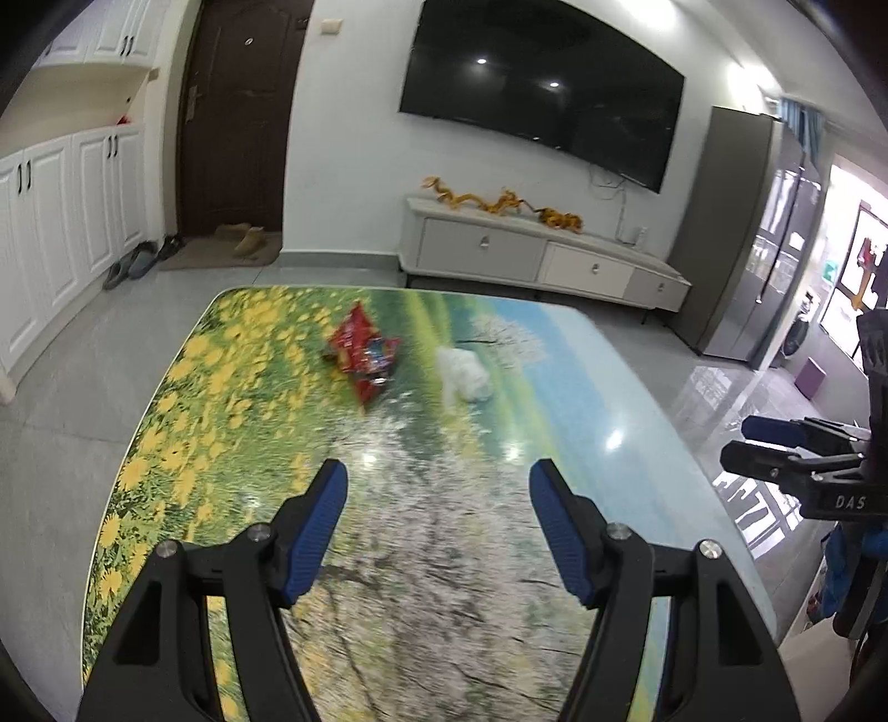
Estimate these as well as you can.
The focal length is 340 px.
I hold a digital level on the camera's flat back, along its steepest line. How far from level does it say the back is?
54°
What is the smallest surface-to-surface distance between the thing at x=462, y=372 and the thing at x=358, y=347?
5 cm
